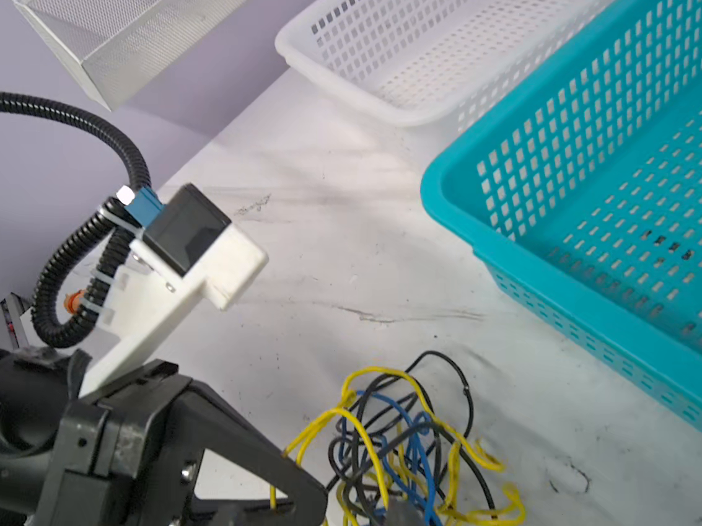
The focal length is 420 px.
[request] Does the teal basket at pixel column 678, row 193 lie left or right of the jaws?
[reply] right
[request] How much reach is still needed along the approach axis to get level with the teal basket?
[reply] 230 millimeters
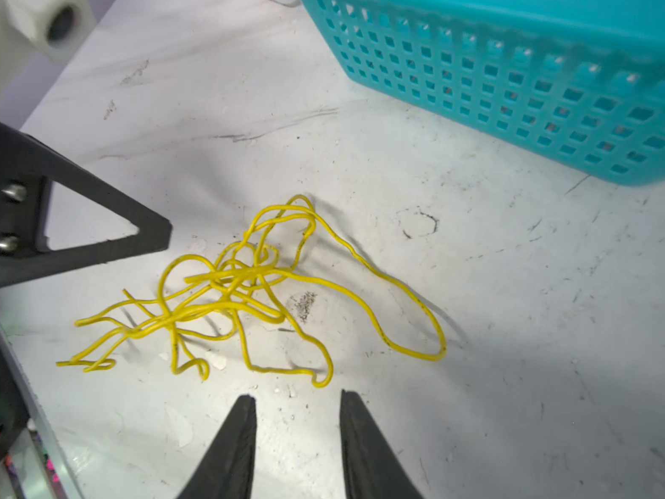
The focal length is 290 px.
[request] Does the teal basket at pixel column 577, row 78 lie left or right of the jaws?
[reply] right
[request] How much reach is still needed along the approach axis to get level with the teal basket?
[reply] 55 millimeters
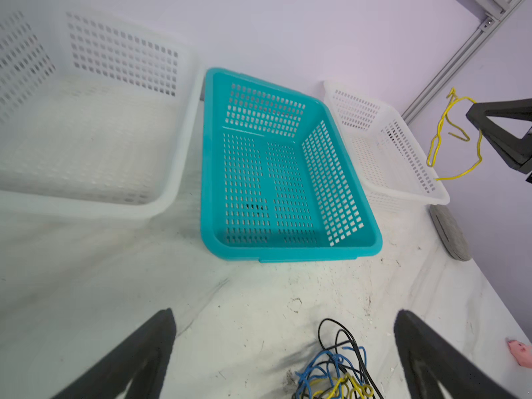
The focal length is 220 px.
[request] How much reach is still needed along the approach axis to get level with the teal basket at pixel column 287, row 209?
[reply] 316 millimeters
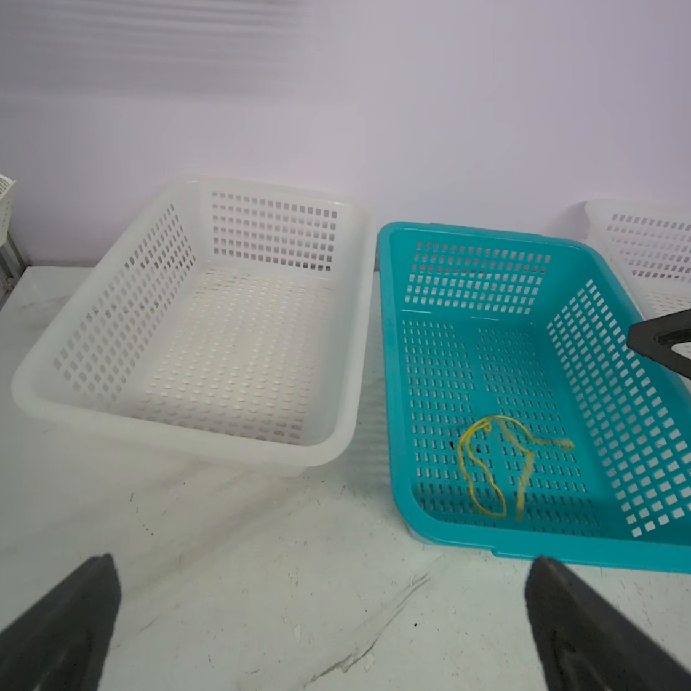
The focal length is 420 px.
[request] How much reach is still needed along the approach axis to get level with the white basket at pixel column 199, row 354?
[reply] 356 millimeters
